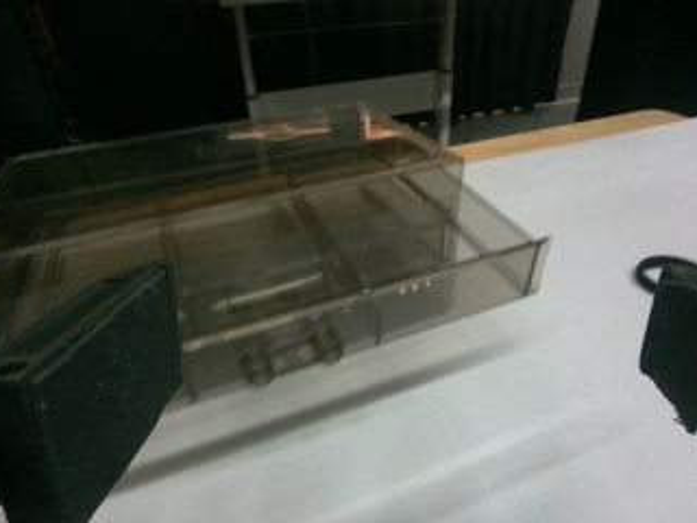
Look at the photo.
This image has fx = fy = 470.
Along the camera's viewing axis, the surface at x=334, y=123 is 34 centimeters out.
Along the camera's viewing axis, the surface at x=532, y=338 is 28 centimeters out.
Along the camera's viewing axis, the surface at x=519, y=40 is 234 centimeters out.
Along the camera's viewing axis, the surface at x=212, y=449 is 23 centimeters out.
Along the camera's viewing axis, the surface at x=419, y=275 is 18 centimeters out.
Along the camera's viewing axis, the surface at x=1, y=42 is 124 centimeters out.
The surface at x=279, y=404 appears at a camera distance of 25 centimeters.
The real-world distance between the surface at x=1, y=42 and the surface at x=532, y=338 is approximately 152 centimeters.
